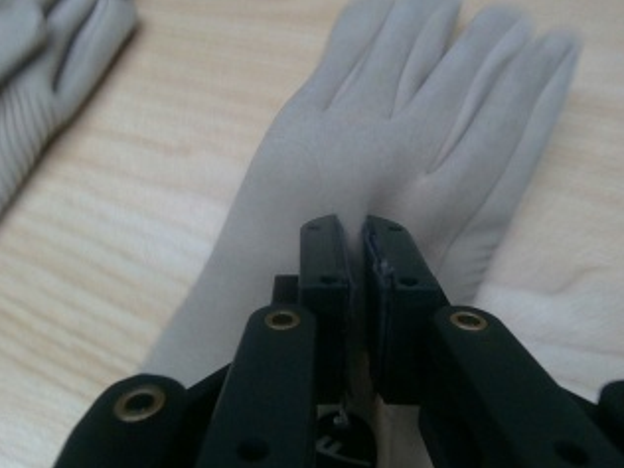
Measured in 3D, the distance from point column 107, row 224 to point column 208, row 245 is 3.8 centimeters.
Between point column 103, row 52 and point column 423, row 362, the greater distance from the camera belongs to point column 103, row 52.
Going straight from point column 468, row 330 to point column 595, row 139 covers 11.8 centimeters.
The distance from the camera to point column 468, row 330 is 6.8 centimeters.
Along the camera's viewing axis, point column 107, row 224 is 14.0 centimeters out.
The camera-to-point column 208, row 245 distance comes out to 12.8 centimeters.
